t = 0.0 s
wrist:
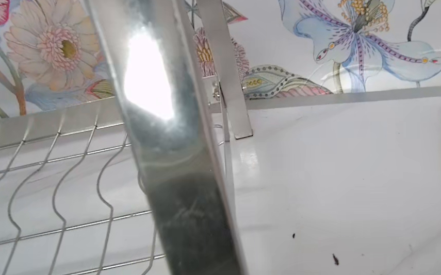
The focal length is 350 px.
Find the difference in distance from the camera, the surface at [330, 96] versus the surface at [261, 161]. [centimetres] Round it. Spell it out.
Seven centimetres

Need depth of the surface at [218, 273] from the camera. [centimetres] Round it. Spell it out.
Nine centimetres

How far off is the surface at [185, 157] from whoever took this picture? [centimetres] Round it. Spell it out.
Nine centimetres

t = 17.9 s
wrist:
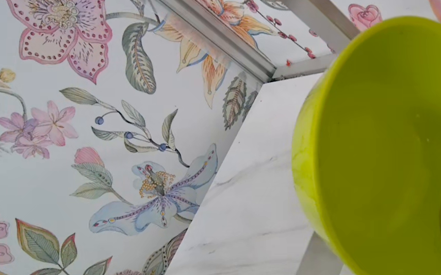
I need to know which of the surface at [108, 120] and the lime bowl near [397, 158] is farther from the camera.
The surface at [108, 120]

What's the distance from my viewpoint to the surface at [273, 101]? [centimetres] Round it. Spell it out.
Fifty-three centimetres

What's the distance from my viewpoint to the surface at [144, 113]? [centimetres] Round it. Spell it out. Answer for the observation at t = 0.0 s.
Eight centimetres

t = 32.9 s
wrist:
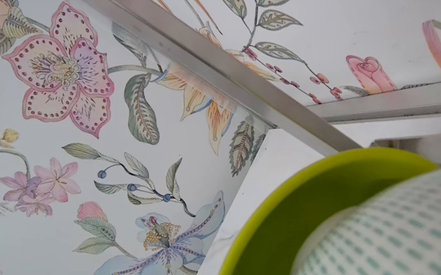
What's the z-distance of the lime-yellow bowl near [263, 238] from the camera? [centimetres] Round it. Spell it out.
Ten centimetres

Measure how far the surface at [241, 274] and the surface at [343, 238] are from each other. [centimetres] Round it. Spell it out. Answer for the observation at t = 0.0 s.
Twenty centimetres

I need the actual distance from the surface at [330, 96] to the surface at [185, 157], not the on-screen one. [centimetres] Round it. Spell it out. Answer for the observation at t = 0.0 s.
Thirty-seven centimetres

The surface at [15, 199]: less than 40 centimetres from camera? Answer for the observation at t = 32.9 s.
No

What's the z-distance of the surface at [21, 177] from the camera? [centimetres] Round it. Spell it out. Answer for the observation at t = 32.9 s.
Fifty-six centimetres

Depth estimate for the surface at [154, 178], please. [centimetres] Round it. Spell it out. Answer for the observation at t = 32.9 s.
Sixty centimetres

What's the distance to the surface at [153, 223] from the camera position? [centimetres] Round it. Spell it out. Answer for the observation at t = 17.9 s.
Sixty-three centimetres

